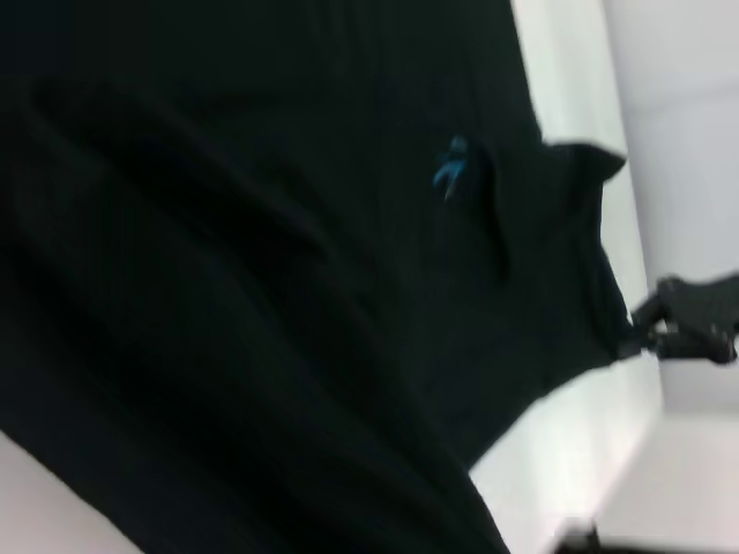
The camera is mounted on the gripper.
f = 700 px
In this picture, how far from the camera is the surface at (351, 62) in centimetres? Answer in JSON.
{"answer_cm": 33.1}

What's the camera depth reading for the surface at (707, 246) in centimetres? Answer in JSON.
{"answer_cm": 82.9}

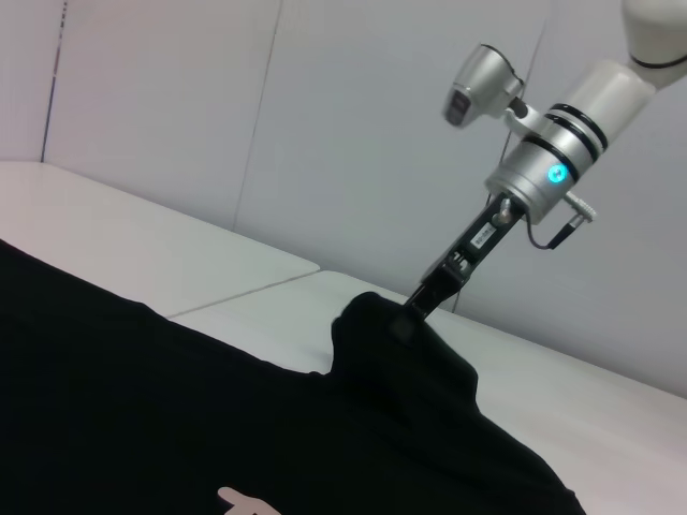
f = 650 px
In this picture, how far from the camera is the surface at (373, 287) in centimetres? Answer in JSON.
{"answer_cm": 89.3}

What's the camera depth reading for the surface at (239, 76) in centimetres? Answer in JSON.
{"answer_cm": 93.5}

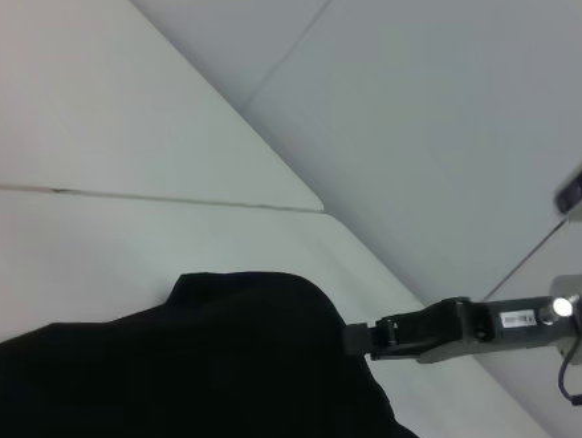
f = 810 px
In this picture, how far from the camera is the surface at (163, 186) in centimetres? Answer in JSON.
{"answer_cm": 63.0}

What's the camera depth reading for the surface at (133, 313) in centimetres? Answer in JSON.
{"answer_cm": 45.9}

